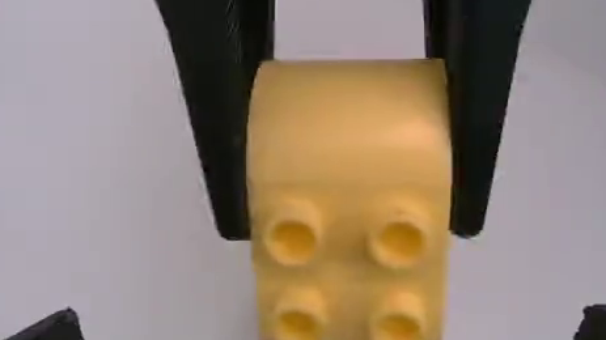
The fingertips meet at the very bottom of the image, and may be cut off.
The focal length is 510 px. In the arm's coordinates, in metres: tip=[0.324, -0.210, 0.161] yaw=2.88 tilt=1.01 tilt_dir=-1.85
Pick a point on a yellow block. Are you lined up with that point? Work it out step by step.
Yellow block: at (348, 139)
Going straight down, the gripper lands at: (333, 336)
Gap right in the picture ≈ 0.002 m
Gap up in the picture ≈ 0.020 m
Picture right, in the arm's axes = (cos(yaw), sin(yaw)) = (cos(2.88), sin(2.88)) = (-0.966, 0.259)
Picture up, in the arm's axes = (-sin(yaw), cos(yaw)) = (-0.259, -0.966)
Move = gap right · picture right + gap up · picture up = 0.002 · (-0.966, 0.259) + 0.020 · (-0.259, -0.966) = (-0.007, -0.019) m
New position = tip + move = (0.324, -0.210) + (-0.007, -0.019) = (0.317, -0.229) m
Length of the move = √((-0.007)² + (-0.019)²) = 0.02025 m
Lined up (within 0.02 m)? 0.02025 ≥ 0.02, so no
